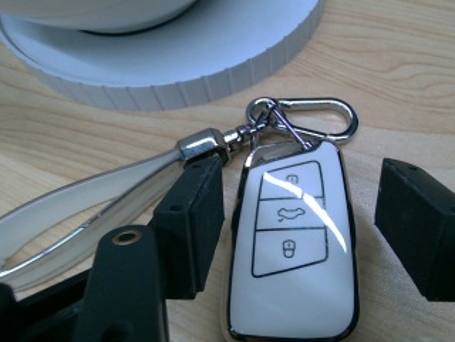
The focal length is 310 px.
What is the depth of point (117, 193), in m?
0.118
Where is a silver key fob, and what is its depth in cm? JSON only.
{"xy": [292, 282], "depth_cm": 8.8}
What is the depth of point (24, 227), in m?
0.110
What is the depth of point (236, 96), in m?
0.138
